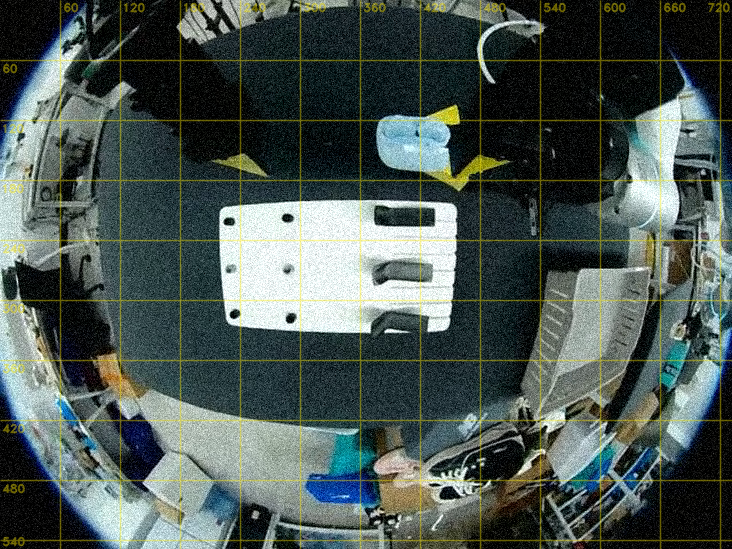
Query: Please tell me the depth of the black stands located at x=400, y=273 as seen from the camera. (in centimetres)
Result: 25.9
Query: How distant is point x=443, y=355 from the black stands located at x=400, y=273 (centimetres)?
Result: 14.6
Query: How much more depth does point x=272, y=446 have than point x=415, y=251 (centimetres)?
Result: 92.8
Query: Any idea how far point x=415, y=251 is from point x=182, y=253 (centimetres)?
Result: 32.8
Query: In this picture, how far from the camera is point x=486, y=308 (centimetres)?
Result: 29.8
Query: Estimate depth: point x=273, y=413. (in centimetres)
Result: 32.1
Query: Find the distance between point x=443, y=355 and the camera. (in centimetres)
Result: 30.7
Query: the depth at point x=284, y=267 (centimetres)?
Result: 28.0
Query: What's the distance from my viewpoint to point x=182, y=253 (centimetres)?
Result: 28.6
